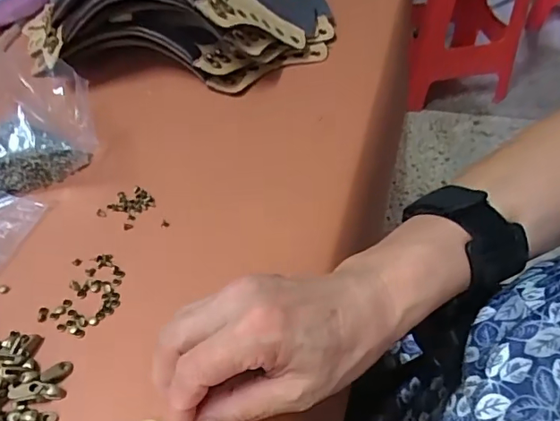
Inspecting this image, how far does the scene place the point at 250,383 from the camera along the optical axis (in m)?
0.233

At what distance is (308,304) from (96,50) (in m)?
0.354

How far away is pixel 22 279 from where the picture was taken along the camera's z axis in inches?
12.48

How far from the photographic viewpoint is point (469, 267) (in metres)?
0.269

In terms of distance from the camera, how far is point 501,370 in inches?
8.54

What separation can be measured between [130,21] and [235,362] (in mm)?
345

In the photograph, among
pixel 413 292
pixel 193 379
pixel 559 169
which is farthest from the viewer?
pixel 559 169

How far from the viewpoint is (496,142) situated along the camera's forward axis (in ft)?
5.427

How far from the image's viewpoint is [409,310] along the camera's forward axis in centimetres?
25.3

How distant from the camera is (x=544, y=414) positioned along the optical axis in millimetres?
210

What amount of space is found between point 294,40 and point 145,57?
13.7 cm

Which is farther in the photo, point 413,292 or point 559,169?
point 559,169

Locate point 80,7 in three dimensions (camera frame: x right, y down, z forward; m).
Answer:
(-0.169, -0.166, 0.429)

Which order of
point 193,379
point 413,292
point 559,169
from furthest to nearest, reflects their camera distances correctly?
point 559,169, point 413,292, point 193,379

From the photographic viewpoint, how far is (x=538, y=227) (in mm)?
287

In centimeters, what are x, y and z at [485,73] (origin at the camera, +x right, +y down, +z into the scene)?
(60.3, -39.5, 165.6)

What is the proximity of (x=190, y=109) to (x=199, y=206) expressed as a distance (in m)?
0.099

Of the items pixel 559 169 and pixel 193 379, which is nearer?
pixel 193 379

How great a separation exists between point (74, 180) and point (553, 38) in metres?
1.910

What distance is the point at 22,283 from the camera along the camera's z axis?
0.314 m

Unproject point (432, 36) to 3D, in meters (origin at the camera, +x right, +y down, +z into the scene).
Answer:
(0.446, -0.508, 1.663)

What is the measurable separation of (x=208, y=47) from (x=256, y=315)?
30.5 cm
